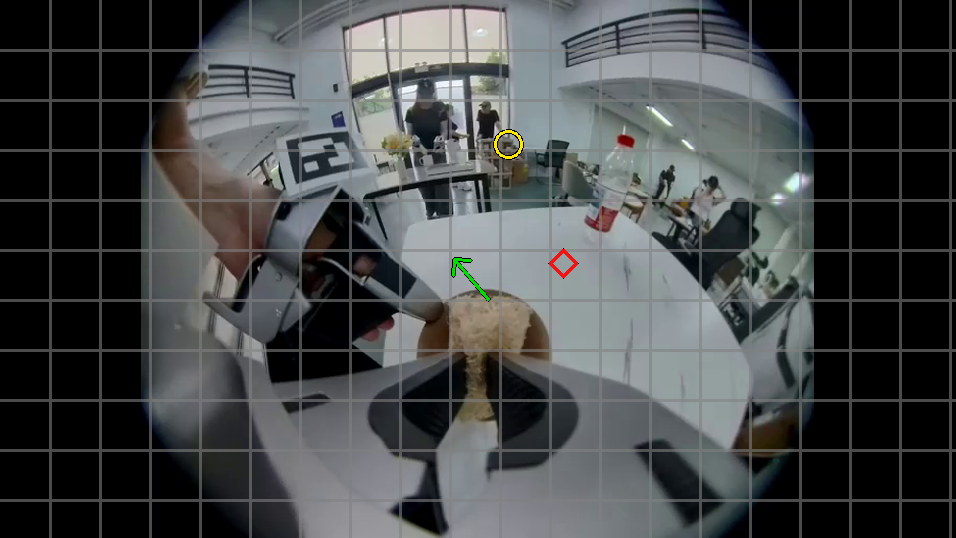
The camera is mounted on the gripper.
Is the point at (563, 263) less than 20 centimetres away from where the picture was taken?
nope
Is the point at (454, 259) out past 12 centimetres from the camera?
yep
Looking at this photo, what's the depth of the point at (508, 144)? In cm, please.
about 223.7 centimetres
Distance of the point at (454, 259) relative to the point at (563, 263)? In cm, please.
about 19.7 centimetres
